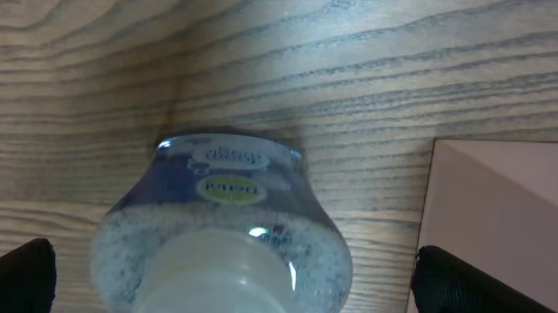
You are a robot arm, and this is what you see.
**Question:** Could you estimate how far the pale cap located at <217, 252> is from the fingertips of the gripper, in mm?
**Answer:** 4 mm.

